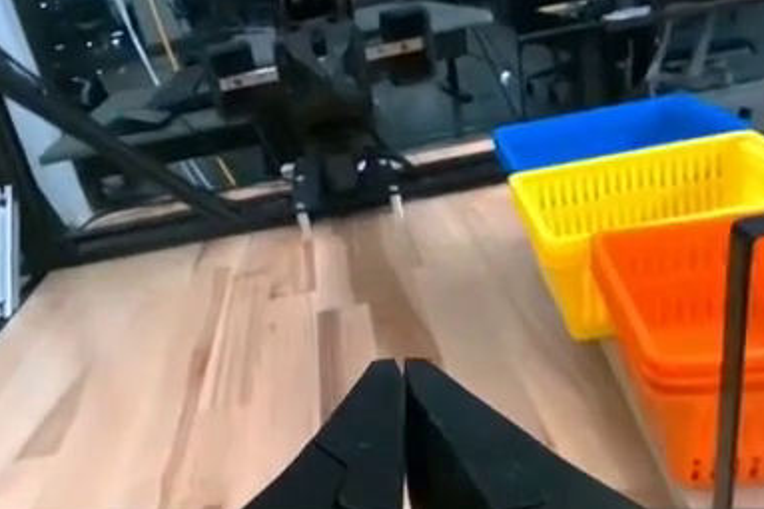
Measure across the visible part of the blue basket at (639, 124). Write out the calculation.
Real size ≈ 16.2 cm
Edges: (498, 151), (721, 109)
Apparent size = sqrt((721 - 498)^2 + (151 - 109)^2) = 227 px
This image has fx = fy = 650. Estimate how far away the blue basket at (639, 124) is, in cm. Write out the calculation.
Distance from the camera = focal length * real size / apparent size = 650 * 16.2 / 227 = 46.4 cm
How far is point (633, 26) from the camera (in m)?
2.504
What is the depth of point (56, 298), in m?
0.683
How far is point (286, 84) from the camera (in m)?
0.535
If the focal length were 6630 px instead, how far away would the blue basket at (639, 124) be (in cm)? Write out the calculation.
Distance from the camera = focal length * real size / apparent size = 6630 * 16.2 / 227 = 473.2 cm
